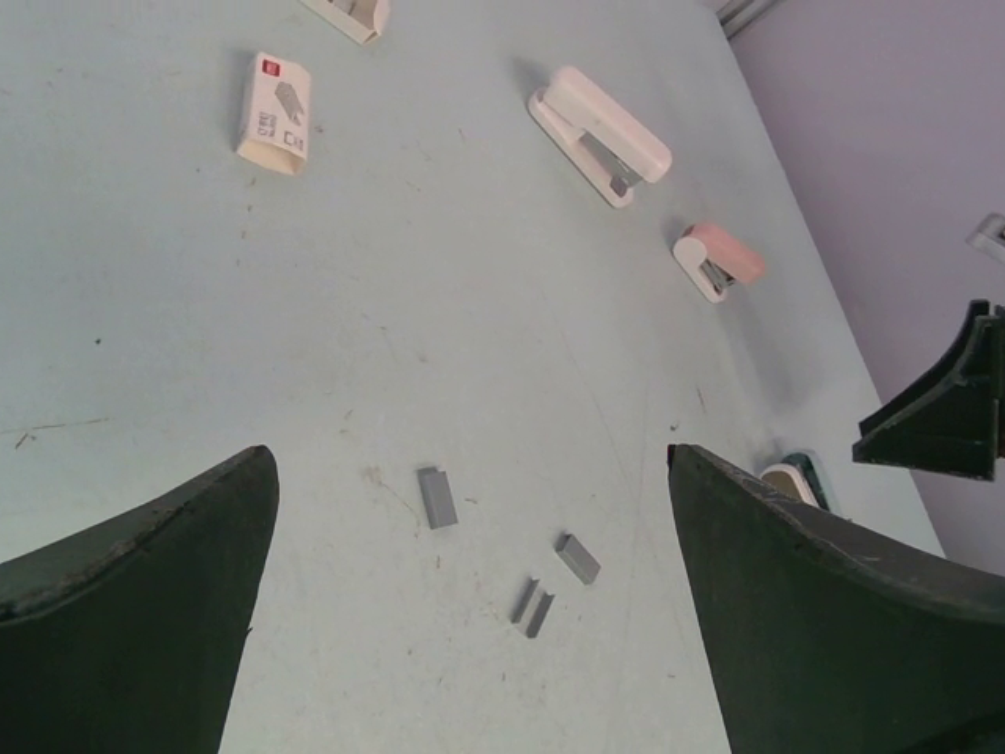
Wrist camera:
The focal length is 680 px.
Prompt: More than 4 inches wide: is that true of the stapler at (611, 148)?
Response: No

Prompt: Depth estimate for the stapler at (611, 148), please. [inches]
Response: Around 18.6 inches

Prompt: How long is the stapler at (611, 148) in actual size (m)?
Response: Around 0.095 meters

